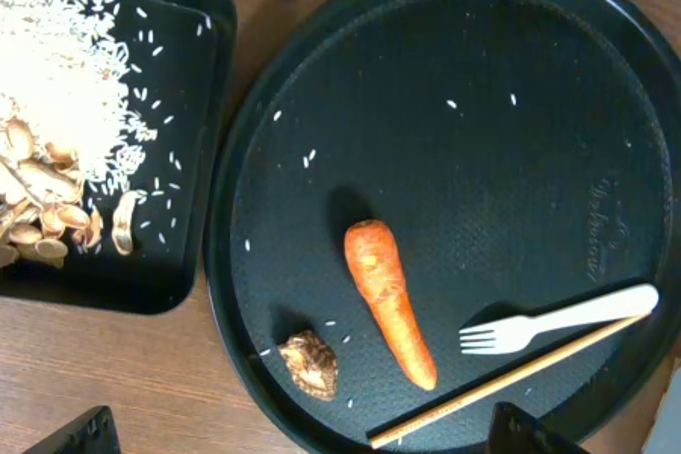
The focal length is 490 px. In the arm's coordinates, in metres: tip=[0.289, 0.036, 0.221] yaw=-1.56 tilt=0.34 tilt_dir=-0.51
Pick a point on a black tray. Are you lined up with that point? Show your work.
Black tray: at (536, 186)
Where the gripper would land: (244, 252)
Offset right in the picture ≈ 0.205 m
Offset up in the picture ≈ 0.043 m
Picture right, in the arm's axes = (cos(yaw), sin(yaw)) = (cos(-1.56), sin(-1.56)) = (0.011, -1.000)
Picture up, in the arm's axes = (-sin(yaw), cos(yaw)) = (1.000, 0.011)
Move = offset right × picture right + offset up × picture up = 0.205 × (0.011, -1.000) + 0.043 × (1.000, 0.011) = (0.045, -0.205) m
Target = tip + move = (0.289, 0.036) + (0.045, -0.205) = (0.334, -0.169) m
Length of the move = √(0.045² + (-0.205)²) = 0.210 m
Lined up (within 0.02 m)? 0.210 ≥ 0.02, so no
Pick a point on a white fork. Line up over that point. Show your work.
White fork: at (498, 338)
Where the gripper would land: (244, 252)
Offset right in the picture ≈ 0.180 m
Offset up in the picture ≈ -0.065 m
Picture right, in the arm's axes = (cos(yaw), sin(yaw)) = (cos(-1.56), sin(-1.56)) = (0.011, -1.000)
Picture up, in the arm's axes = (-sin(yaw), cos(yaw)) = (1.000, 0.011)
Move = offset right × picture right + offset up × picture up = 0.180 × (0.011, -1.000) + (-0.065) × (1.000, 0.011) = (-0.063, -0.181) m
Target = tip + move = (0.289, 0.036) + (-0.063, -0.181) = (0.226, -0.145) m
Length of the move = √((-0.063)² + (-0.181)²) = 0.192 m
Lined up before the move (within 0.02 m)? 0.192 ≥ 0.02, so no
